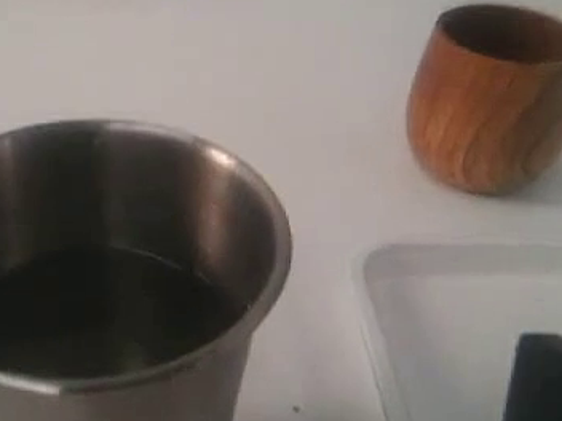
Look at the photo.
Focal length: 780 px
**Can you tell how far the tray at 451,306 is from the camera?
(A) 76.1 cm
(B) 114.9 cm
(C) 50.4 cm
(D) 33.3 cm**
(D)

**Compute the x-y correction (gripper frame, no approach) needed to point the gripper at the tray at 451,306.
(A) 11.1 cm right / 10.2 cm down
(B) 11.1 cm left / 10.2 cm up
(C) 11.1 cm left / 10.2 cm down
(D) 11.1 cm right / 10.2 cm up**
(A)

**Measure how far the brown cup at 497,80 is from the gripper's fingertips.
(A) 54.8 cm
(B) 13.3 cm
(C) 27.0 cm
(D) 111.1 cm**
(C)

